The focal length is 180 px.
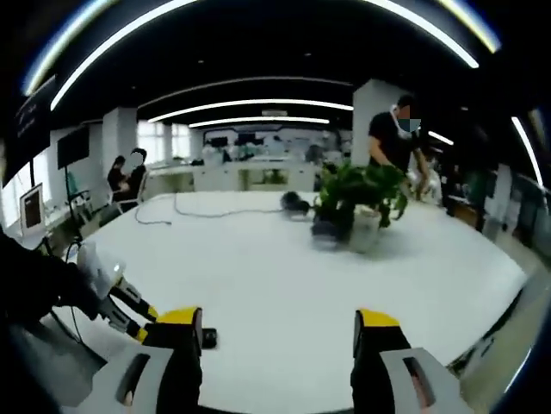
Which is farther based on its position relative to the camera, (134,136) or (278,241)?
(134,136)

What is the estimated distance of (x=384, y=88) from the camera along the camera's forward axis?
208.5cm

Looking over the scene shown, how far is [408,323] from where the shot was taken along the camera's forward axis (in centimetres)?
25.8

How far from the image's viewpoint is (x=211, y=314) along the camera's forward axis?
309 millimetres

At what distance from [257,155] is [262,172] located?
746 mm

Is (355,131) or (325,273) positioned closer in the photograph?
(325,273)

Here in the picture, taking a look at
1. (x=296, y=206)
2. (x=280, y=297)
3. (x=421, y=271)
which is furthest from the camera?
(x=296, y=206)

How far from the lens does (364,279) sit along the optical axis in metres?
0.41

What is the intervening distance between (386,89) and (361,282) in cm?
340.6

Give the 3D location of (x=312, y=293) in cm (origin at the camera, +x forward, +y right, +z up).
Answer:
(37.4, 8.0, -16.0)

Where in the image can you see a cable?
[185,211]

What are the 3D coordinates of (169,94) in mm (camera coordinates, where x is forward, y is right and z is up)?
(2827, -2411, 2861)

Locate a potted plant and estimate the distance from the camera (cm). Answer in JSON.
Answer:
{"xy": [357, 200], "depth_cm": 53.8}

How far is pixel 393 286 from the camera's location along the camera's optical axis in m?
0.37

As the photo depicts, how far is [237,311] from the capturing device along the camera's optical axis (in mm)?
322

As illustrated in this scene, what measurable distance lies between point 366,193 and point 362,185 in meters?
0.03

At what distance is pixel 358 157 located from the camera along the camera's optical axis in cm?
315.9

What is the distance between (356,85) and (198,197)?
383.1cm

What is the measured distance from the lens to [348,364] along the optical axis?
209mm
